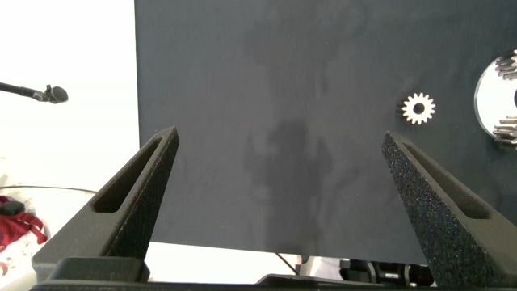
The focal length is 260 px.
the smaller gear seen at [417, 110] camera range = 36 cm
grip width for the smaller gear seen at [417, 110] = 4 cm
